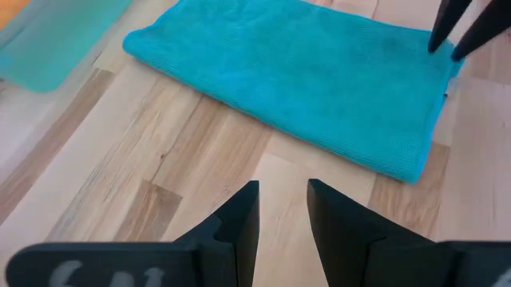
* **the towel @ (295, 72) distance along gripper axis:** 15cm
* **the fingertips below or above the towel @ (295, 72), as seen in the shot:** below
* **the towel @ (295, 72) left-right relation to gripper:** right
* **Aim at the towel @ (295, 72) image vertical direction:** up
